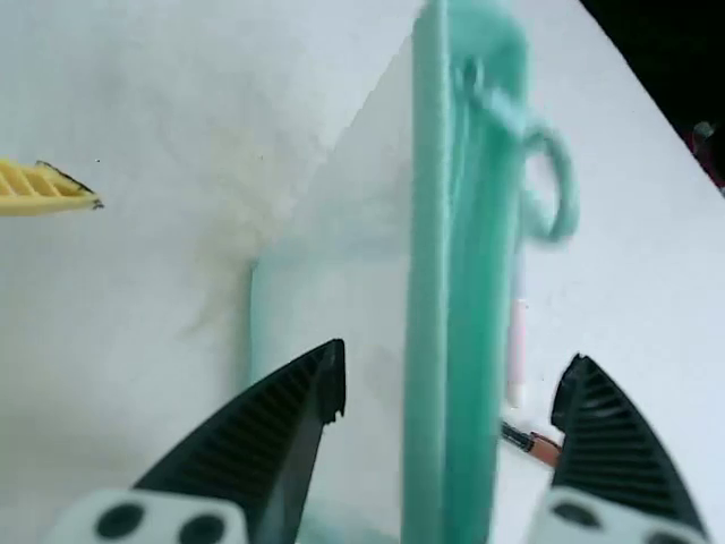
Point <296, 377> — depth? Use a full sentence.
Seen from the camera, point <296, 377> lies at a depth of 0.117 metres.
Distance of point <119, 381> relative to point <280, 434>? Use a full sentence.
The straight-line distance between point <280, 434> and point <119, 381> is 0.198 metres.
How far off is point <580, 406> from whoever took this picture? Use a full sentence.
The camera sees point <580, 406> at a depth of 0.103 metres.
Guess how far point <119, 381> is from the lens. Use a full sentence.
The range from the camera to point <119, 381> is 0.259 metres.
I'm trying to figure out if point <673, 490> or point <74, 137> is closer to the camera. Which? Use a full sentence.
Of point <673, 490> and point <74, 137>, the lower depth value goes to point <673, 490>.
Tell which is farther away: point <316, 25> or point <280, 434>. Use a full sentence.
Comparing how far point <316, 25> and point <280, 434> are from the camera, the farther is point <316, 25>.
